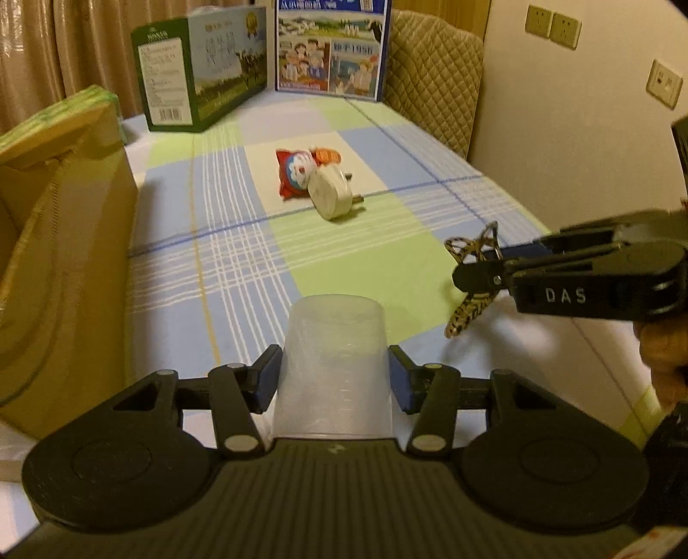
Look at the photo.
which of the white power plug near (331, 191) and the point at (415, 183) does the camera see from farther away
It's the point at (415, 183).
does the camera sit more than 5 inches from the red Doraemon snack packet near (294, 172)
yep
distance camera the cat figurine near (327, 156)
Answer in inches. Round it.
It's roughly 13 inches from the lens.
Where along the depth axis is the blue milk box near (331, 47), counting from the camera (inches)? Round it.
20 inches or so.
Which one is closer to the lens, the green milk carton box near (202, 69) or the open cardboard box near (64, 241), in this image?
Looks like the open cardboard box.
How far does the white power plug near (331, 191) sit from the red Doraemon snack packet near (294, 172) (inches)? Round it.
Around 2 inches, point to point.
